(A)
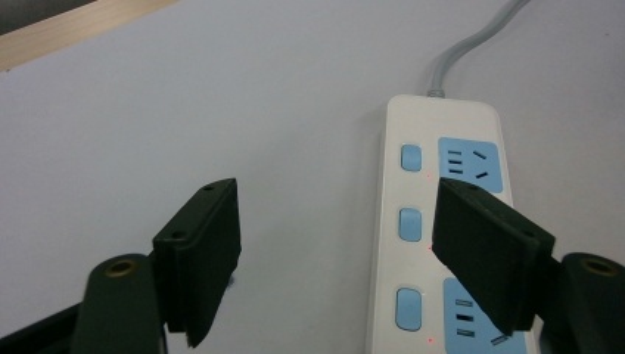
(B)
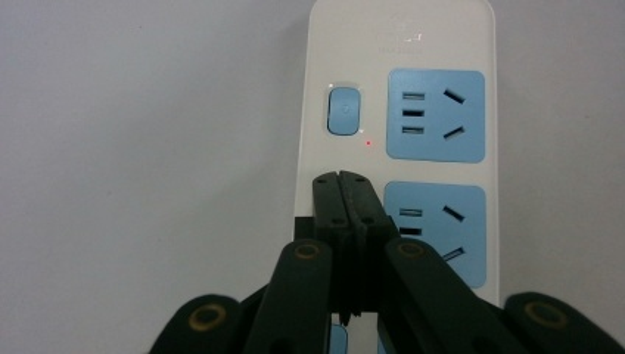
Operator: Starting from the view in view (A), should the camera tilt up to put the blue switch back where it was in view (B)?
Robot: no
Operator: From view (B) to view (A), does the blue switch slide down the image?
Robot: yes
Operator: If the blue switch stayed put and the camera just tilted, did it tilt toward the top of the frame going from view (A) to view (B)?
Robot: no
